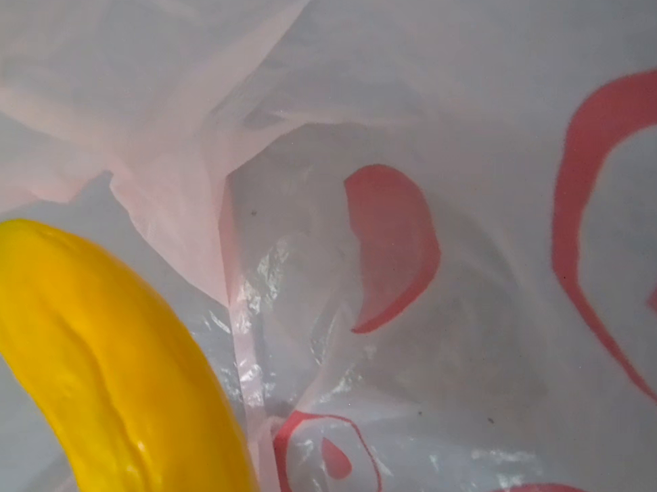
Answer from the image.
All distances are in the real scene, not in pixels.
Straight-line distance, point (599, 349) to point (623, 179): 6cm.
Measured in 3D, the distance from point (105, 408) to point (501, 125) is 19cm.
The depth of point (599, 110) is 20cm.
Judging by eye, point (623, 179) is 20cm from the camera.
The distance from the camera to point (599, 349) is 19cm.
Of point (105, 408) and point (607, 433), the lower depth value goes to point (105, 408).
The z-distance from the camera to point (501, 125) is 21cm.
